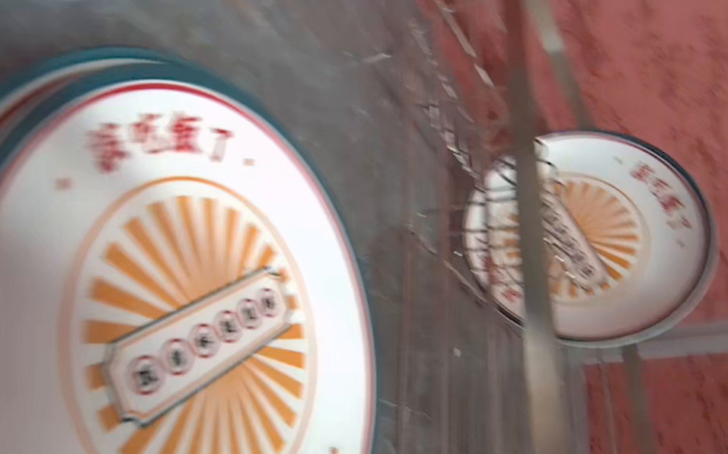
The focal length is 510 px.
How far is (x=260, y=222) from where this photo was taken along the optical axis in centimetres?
21.5

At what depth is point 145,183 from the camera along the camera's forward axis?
16.8cm

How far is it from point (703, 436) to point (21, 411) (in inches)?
35.50

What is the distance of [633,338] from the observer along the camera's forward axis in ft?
1.243

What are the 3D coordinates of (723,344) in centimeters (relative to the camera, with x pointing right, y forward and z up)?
(54.4, 83.0, -17.3)

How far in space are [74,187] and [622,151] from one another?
432 mm

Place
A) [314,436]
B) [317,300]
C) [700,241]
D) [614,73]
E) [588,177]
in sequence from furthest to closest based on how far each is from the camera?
[614,73], [588,177], [700,241], [317,300], [314,436]

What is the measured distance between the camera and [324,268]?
24.0 centimetres

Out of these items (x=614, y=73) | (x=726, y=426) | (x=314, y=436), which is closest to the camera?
(x=314, y=436)

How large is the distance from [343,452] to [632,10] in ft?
1.620

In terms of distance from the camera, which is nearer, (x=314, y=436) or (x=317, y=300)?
(x=314, y=436)

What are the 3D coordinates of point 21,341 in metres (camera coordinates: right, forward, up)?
(-0.088, 0.122, -0.027)

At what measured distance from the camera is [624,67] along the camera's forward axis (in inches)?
22.45

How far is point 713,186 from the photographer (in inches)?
25.92

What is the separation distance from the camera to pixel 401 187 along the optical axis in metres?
0.398

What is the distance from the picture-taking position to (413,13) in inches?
19.94

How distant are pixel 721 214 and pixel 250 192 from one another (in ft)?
2.232

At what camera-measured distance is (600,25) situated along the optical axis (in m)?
0.544

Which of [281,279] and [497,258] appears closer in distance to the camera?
[281,279]

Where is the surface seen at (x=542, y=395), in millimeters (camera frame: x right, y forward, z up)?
(74, 221, -68)

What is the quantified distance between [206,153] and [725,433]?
0.859 meters

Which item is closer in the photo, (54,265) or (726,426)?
(54,265)

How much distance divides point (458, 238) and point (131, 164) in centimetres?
35.7
